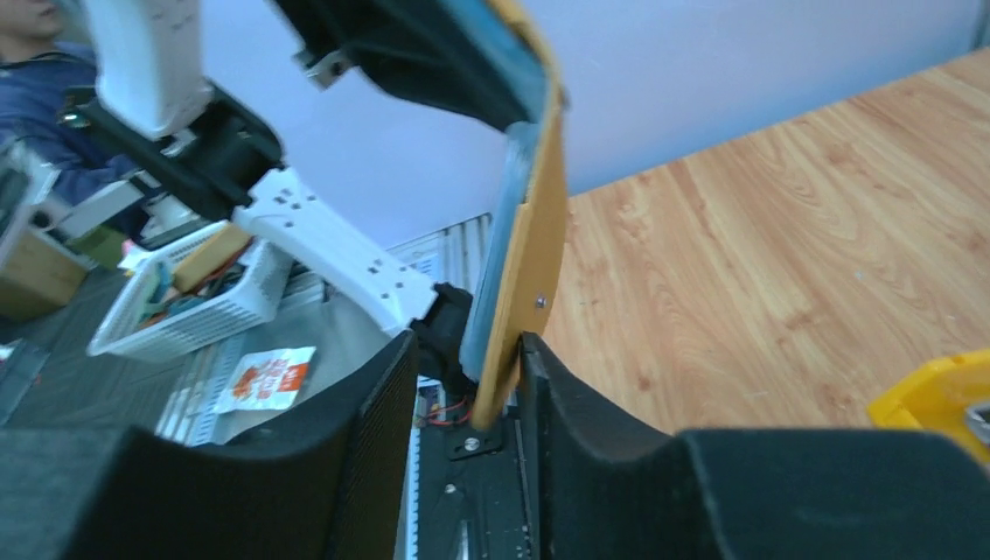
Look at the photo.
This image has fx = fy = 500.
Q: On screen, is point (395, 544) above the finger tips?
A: No.
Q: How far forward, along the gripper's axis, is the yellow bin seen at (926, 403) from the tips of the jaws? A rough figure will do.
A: Around 10 centimetres to go.
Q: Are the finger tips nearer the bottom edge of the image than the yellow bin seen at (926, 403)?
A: No.
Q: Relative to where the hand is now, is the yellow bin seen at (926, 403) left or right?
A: Confirmed: right.
